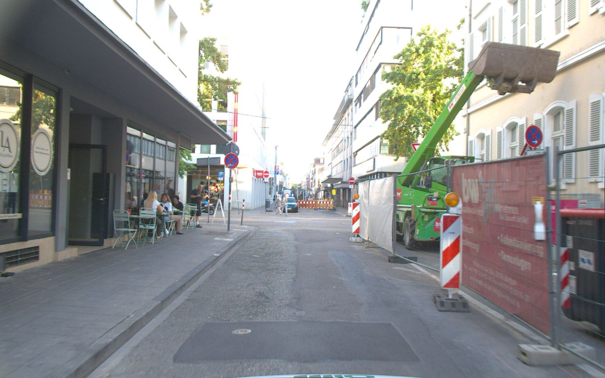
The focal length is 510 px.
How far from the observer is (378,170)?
44796 mm

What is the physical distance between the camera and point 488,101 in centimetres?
1875

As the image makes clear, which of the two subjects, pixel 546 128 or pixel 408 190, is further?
pixel 408 190

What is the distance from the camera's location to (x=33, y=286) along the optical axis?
7.41 m

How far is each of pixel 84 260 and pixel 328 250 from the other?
20.6 ft

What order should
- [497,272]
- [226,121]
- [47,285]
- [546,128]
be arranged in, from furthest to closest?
[226,121]
[546,128]
[47,285]
[497,272]

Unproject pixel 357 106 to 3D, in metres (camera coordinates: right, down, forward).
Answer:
(5.95, -9.07, 60.79)

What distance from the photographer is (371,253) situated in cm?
1367

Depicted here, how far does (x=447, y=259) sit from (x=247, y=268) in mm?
4702

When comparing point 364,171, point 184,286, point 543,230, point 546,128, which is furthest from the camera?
point 364,171

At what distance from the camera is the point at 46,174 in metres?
9.22

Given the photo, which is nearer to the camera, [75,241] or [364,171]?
[75,241]

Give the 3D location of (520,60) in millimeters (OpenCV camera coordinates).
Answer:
(5458, -3074, 13027)

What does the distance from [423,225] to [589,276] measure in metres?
8.83

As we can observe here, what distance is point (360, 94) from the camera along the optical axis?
58912mm

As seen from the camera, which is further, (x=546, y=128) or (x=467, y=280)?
(x=546, y=128)

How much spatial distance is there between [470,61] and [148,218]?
31.2 ft

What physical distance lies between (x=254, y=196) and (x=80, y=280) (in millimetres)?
47198

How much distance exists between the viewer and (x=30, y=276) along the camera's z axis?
8.27 m

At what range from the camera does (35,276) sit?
8351 millimetres

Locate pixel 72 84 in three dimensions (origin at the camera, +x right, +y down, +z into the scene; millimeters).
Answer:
(-4664, -1909, 10073)

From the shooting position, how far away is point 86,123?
1246cm

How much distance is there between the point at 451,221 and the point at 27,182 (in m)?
6.86
